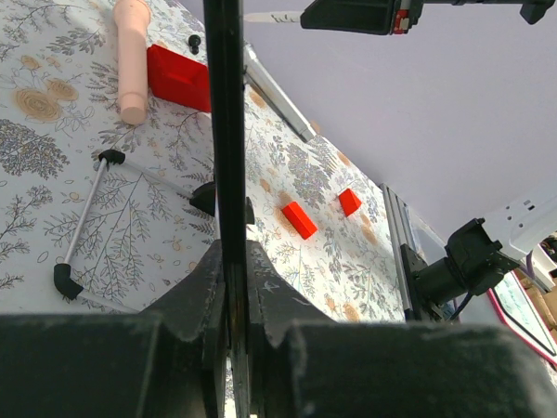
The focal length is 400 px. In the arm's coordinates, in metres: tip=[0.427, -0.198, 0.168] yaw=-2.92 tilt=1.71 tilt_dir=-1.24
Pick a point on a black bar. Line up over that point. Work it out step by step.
Black bar: pixel (222, 0)
Spot straight below the gripper: (74, 397)
Offset right in the picture ≈ -0.057 m (as if seen from straight overhead; perspective puts the point's pixel right of the landing spot)
Offset up in the picture ≈ -0.035 m (as if seen from straight overhead; perspective puts the point's pixel above the landing spot)
Picture right, in the arm's axes = (cos(yaw), sin(yaw)) = (cos(-2.92), sin(-2.92)) = (-0.976, -0.220)
Picture up, in the arm's axes = (-sin(yaw), cos(yaw)) = (0.220, -0.976)
Move = offset right * picture right + offset up * picture up = -0.057 * (-0.976, -0.220) + (-0.035) * (0.220, -0.976) = (0.048, 0.047) m
Goal = tip + move = (0.427, -0.198) + (0.048, 0.047) = (0.475, -0.151) m
Distance to move = sqrt(0.048^2 + 0.047^2) = 0.067 m
Lined up to begin with (within 0.02 m)? 0.067 >= 0.02, so no
